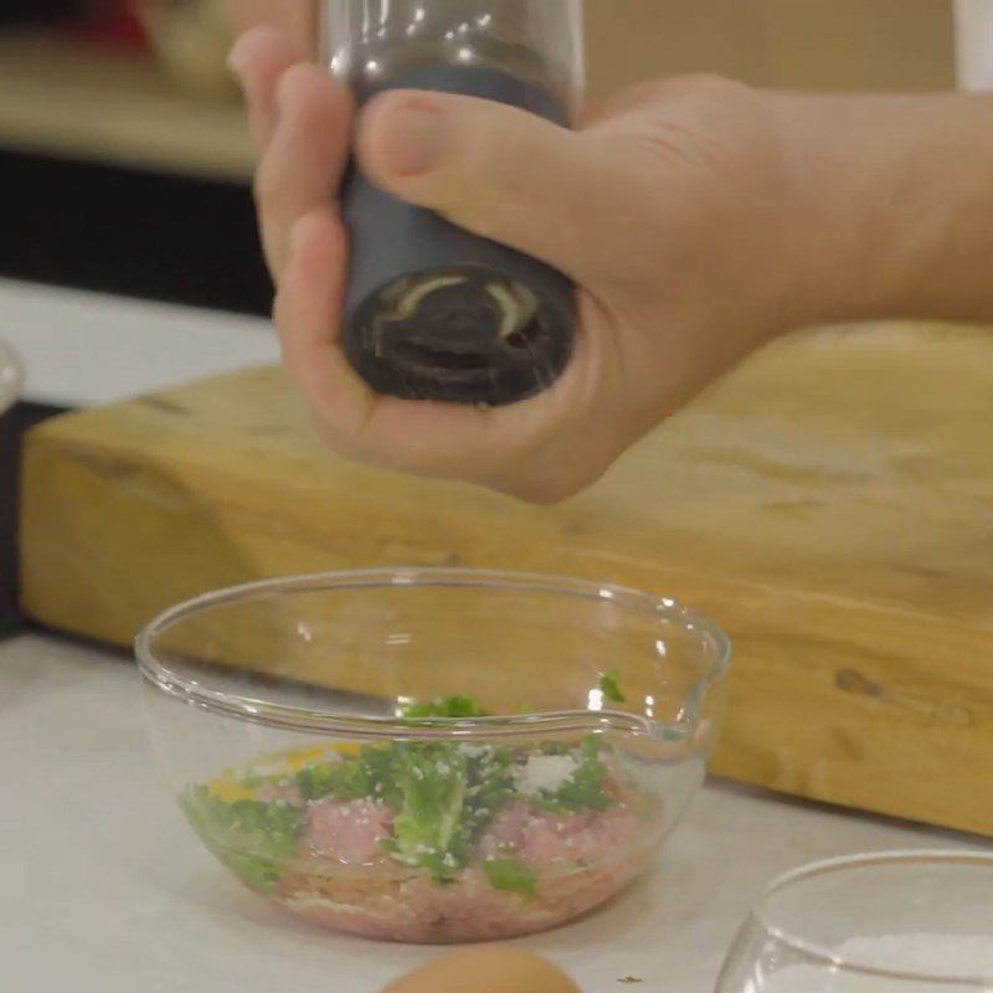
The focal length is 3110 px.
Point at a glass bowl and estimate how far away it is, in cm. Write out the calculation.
Pixel: (435, 742)
Edge pixels: (152, 732), (713, 742)
Apparent span = √((713 − 152)² + (742 − 732)²) = 561 px
Actual span ≈ 13.8 cm
Distance from the camera = focal length × actual span ÷ apparent span = 3110 × 13.8 ÷ 561 = 76.5 cm
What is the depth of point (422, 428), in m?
0.847
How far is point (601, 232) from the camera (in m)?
0.807
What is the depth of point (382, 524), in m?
0.933
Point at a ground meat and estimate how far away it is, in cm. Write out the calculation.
Pixel: (449, 905)
Edge pixels: (286, 907), (643, 865)
Apparent span = √((643 − 286)² + (907 − 865)²) = 359 px
Actual span ≈ 8.7 cm
Distance from the camera = focal length × actual span ÷ apparent span = 3110 × 8.7 ÷ 359 = 75.4 cm
